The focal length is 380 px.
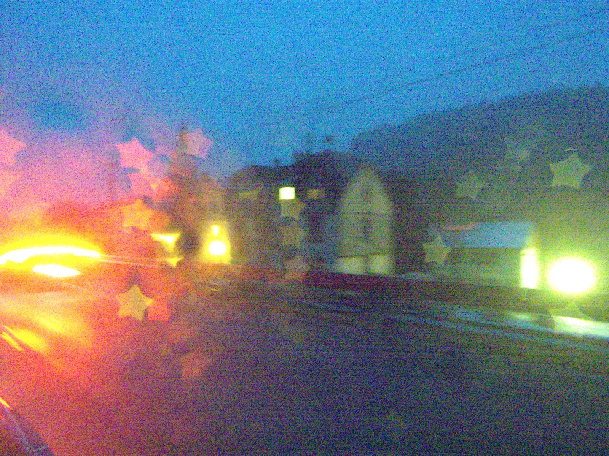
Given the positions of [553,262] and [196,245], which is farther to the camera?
[553,262]

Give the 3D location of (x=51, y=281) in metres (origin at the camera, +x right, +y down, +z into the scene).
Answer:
(-5.09, 1.04, 7.76)

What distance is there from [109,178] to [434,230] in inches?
1028

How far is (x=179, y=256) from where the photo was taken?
3729 centimetres

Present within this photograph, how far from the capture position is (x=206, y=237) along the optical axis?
46.9 meters

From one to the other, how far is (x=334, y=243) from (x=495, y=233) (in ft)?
78.6

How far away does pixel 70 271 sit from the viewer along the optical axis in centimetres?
804

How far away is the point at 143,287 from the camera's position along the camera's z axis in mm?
11334

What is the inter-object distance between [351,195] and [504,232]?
22.7m

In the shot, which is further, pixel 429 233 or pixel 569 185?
pixel 569 185

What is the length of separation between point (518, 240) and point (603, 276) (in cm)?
2995

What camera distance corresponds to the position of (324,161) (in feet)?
95.9

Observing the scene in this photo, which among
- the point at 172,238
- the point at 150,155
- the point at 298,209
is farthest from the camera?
the point at 172,238

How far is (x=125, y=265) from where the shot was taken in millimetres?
8680

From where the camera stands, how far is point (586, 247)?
63.3 meters

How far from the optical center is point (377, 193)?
104ft

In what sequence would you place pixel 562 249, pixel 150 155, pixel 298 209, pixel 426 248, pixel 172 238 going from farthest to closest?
pixel 562 249 → pixel 172 238 → pixel 426 248 → pixel 298 209 → pixel 150 155

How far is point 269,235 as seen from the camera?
1309 inches

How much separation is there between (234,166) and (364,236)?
28.8 meters

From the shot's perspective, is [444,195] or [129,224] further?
[129,224]

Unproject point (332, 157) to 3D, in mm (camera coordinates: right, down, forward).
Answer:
(2204, -5491, 30201)

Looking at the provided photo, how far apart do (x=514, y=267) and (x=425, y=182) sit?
13.6m

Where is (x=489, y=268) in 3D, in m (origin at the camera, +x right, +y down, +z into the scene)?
(19.76, 4.25, 40.27)
